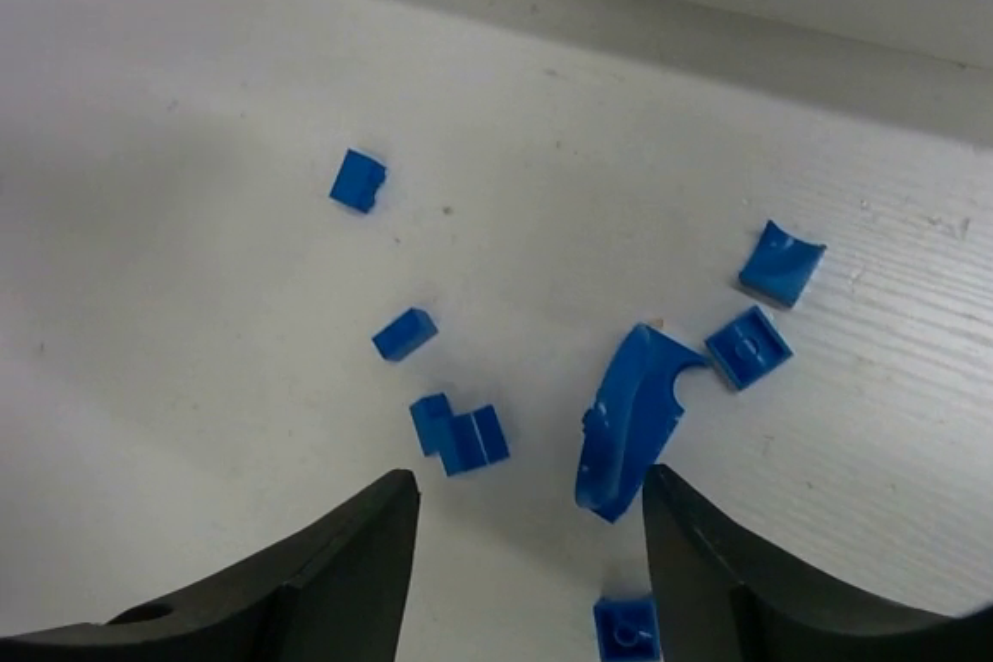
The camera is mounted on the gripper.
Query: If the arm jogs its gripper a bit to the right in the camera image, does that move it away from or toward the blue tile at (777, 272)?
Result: toward
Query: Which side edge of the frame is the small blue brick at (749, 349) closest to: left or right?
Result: right
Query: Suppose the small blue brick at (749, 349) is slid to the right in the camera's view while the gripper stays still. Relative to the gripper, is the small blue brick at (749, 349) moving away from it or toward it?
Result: away from it
